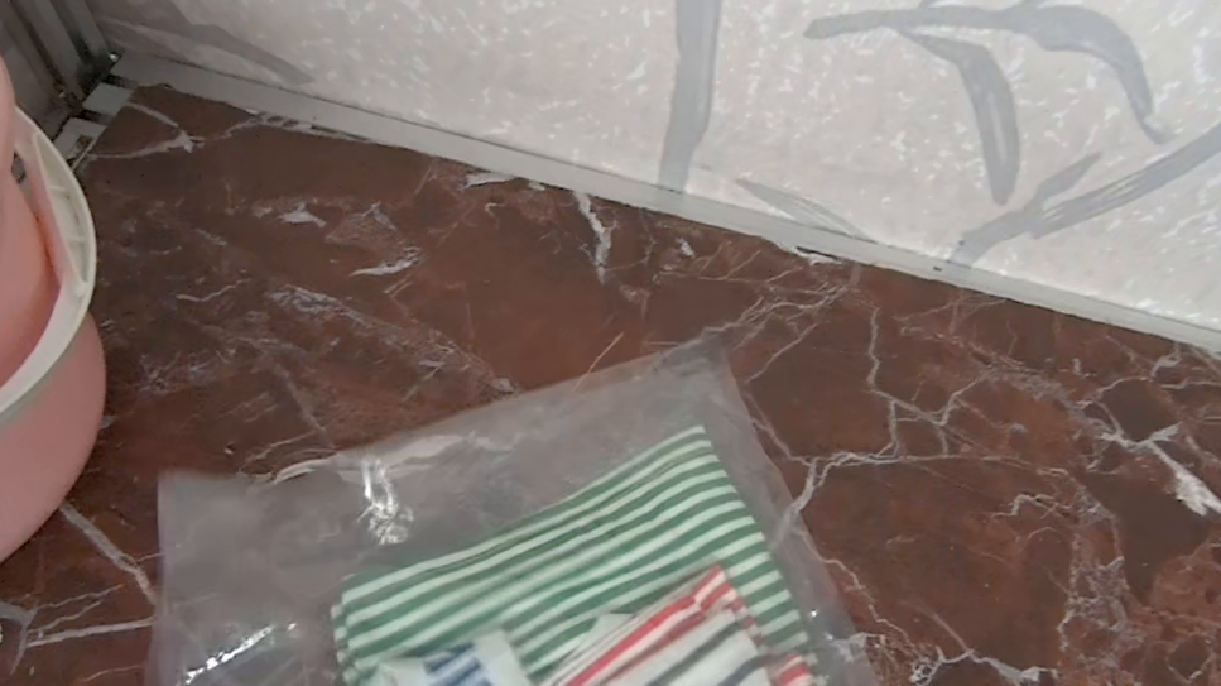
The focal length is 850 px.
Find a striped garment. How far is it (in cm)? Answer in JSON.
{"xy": [607, 551], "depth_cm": 40.8}
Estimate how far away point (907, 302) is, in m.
0.53
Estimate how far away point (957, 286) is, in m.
0.55
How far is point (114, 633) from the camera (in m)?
0.36
